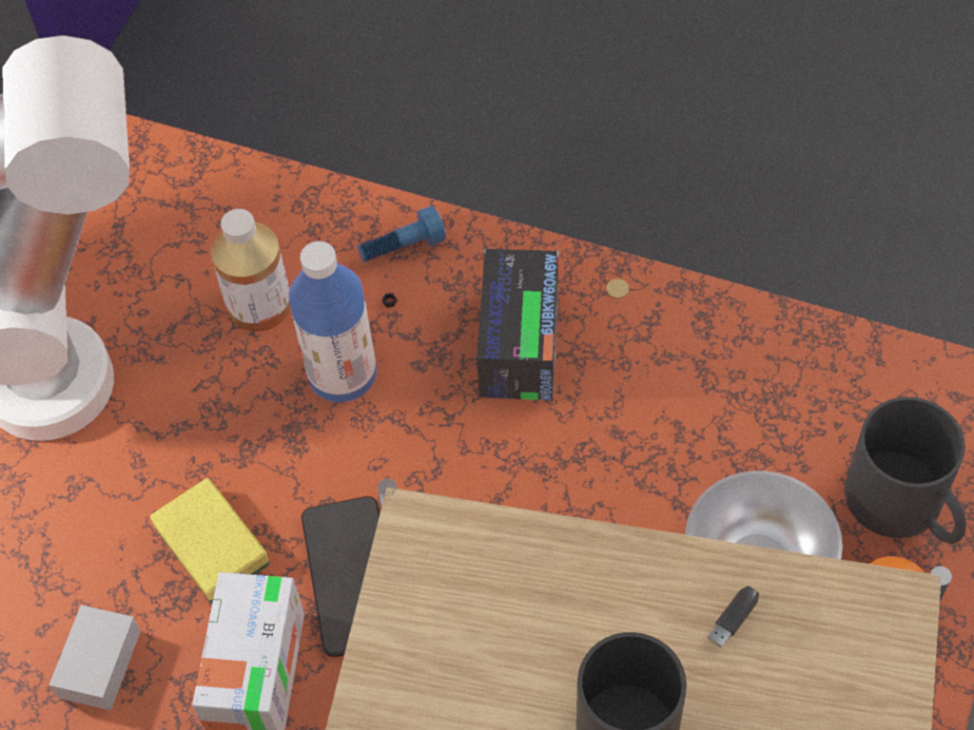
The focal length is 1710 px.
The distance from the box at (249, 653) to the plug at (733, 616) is 43 cm.
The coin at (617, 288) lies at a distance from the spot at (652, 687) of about 59 cm.
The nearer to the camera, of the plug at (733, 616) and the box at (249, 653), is the plug.
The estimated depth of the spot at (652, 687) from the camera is 115 cm.
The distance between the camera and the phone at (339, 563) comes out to 152 cm.
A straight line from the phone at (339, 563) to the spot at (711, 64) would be 138 cm long.
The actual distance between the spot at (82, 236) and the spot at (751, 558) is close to 83 cm.
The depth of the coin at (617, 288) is 166 cm.
